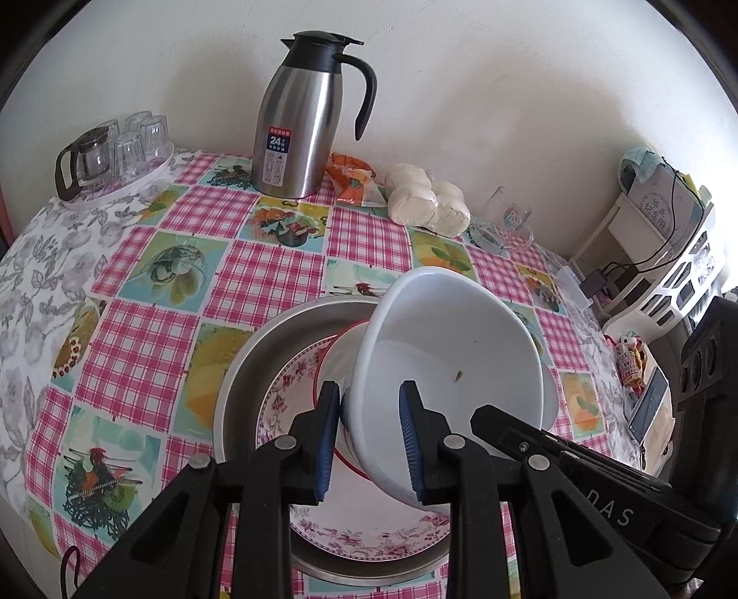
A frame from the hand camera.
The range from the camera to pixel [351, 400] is 90 mm.
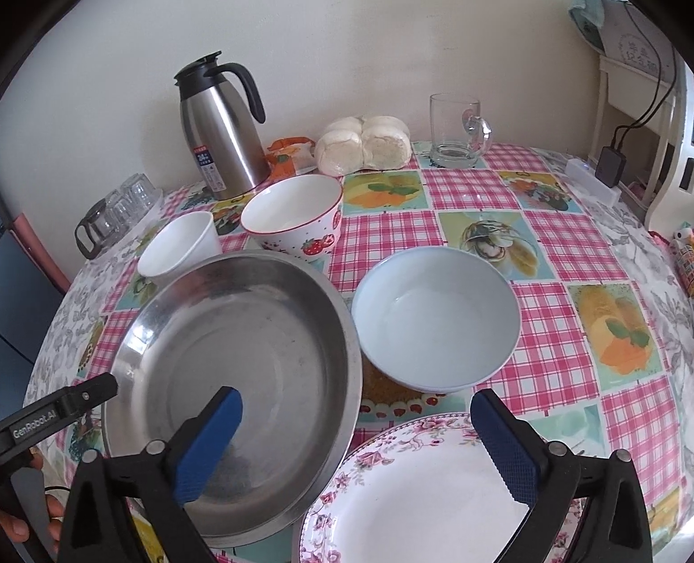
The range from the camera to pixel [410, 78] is 421 mm.
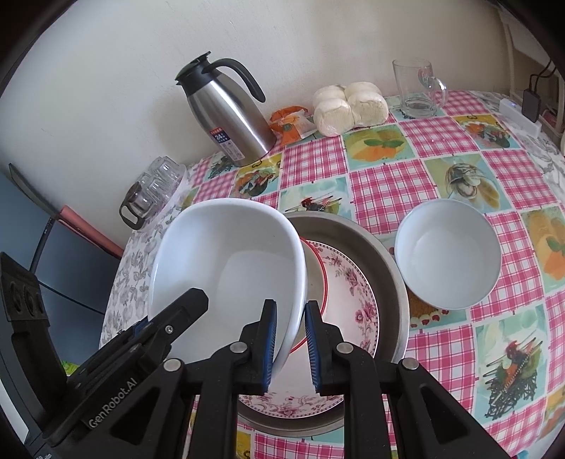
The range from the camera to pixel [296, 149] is 413 mm.
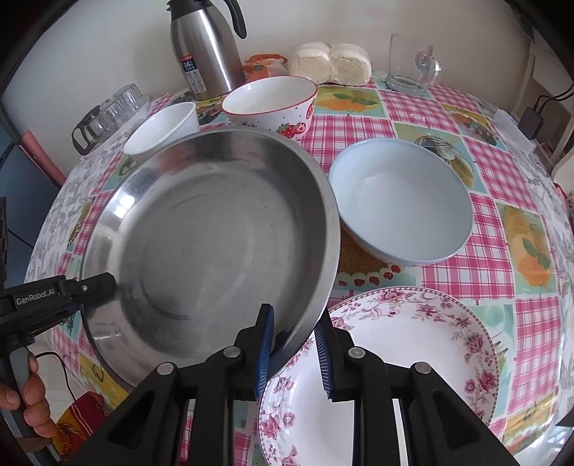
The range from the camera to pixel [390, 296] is 135 mm.
